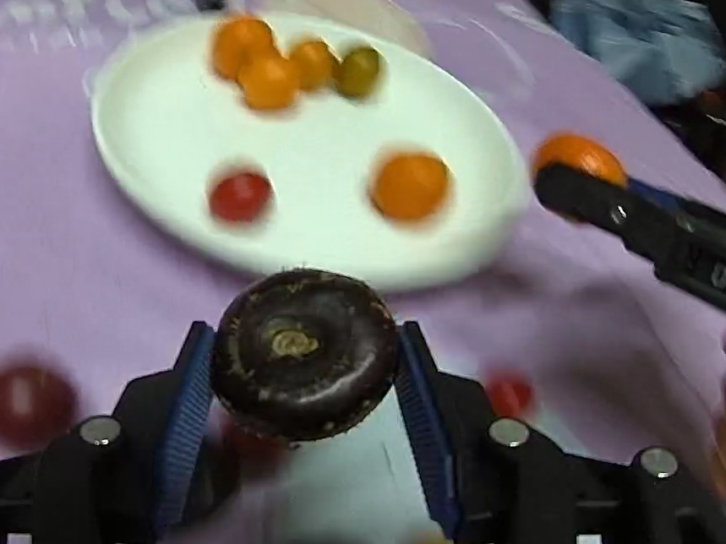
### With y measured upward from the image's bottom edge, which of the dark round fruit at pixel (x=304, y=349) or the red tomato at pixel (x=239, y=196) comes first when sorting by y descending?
the red tomato

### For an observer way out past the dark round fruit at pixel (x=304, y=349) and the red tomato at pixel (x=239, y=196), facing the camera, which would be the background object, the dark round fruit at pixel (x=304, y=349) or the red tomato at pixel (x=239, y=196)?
the dark round fruit

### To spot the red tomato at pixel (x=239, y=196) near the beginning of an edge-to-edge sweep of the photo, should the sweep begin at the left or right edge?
left

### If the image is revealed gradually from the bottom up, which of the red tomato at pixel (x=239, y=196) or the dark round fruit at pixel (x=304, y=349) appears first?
the dark round fruit

